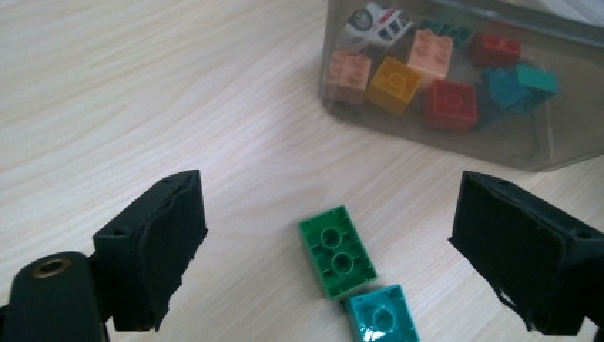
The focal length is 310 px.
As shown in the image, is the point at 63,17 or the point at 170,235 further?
the point at 63,17

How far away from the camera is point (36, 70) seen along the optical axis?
23.7 cm

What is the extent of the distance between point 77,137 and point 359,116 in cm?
20.5

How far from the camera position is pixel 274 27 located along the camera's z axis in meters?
0.28

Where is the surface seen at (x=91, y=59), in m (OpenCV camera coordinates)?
(-0.168, -0.090, 0.246)

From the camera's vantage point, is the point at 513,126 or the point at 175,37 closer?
the point at 513,126

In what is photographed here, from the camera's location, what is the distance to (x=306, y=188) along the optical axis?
0.22m

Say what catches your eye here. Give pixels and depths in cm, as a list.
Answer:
- bin (428,143): 24.1 cm
- teal brick (379,315): 18.0 cm
- small white toy car (373,23): 14.4 cm
- green two-stud brick (336,251): 19.4 cm

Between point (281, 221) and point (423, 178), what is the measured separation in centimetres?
11.2

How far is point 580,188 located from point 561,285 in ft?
0.82

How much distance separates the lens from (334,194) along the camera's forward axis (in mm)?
222

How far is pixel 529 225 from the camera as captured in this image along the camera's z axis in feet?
0.23

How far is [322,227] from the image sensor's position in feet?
0.64

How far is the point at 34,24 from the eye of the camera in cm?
25.3

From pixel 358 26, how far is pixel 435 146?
0.428ft

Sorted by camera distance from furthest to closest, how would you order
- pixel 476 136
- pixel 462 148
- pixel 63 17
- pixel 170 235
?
pixel 63 17 → pixel 462 148 → pixel 476 136 → pixel 170 235

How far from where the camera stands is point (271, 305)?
0.19m

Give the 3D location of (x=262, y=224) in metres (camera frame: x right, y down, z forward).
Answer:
(-0.026, 0.036, 0.210)
